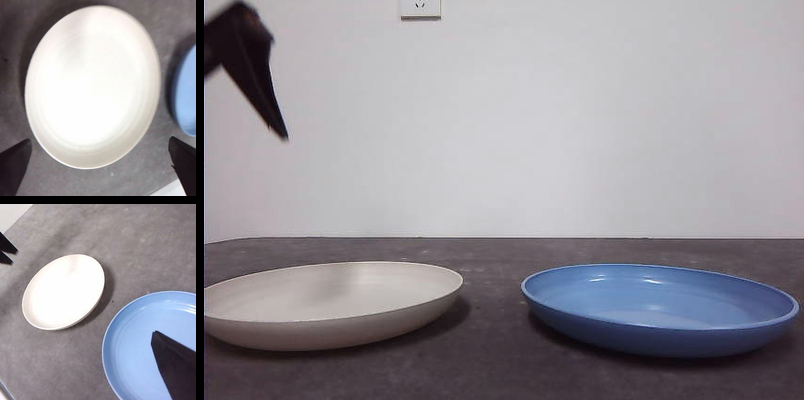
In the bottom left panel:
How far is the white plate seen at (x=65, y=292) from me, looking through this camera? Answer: ~50.3 centimetres
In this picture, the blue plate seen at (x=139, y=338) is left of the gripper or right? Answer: Right
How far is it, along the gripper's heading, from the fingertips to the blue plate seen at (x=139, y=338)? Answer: ~20.7 centimetres
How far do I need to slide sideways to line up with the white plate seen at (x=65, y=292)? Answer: Left 1.0 centimetres
